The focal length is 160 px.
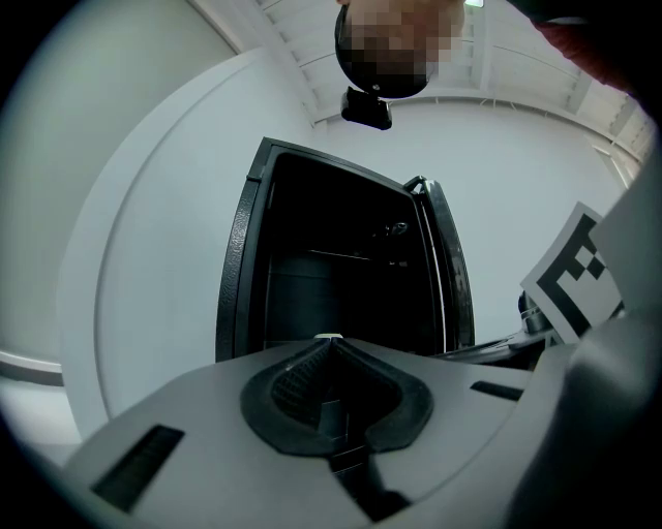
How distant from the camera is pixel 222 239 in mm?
510

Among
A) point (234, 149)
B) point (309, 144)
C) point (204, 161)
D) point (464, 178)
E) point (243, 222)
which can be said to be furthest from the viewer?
point (309, 144)

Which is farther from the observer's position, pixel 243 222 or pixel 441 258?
pixel 441 258

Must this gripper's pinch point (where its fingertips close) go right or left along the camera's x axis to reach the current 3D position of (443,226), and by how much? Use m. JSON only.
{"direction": "right", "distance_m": 0.242}

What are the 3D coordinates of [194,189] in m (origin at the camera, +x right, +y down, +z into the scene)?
(-0.457, -0.245, 0.397)

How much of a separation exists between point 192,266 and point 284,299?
1.055 ft

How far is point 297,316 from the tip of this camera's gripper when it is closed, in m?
0.42

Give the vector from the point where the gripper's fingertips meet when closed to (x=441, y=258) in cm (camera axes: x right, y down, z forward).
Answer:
(22.3, -6.1, 17.8)

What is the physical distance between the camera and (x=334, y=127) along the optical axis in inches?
52.29

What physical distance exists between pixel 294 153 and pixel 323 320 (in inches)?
19.20

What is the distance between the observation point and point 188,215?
38.8 centimetres

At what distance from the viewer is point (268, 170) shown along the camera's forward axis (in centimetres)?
22.0

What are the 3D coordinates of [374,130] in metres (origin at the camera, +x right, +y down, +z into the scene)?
(0.402, -1.212, 1.152)

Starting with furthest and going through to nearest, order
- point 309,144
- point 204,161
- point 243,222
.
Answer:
point 309,144
point 204,161
point 243,222

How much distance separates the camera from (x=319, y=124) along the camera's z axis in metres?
1.30

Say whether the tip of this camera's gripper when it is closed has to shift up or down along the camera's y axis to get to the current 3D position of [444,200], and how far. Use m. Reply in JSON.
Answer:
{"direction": "up", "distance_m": 0.207}

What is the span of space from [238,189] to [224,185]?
6.5 cm

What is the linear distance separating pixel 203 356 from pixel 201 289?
220 millimetres

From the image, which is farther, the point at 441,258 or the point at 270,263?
the point at 270,263

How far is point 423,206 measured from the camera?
353 mm

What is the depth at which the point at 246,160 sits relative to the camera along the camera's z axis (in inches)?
23.34

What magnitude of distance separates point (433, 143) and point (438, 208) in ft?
3.88

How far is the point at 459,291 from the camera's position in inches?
9.96

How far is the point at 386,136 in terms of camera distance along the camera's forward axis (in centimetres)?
110.1

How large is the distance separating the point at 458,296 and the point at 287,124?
130.8 centimetres

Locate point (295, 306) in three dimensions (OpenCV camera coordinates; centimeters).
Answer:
(-11.8, 14.6, 50.0)

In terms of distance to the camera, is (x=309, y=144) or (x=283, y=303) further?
(x=309, y=144)
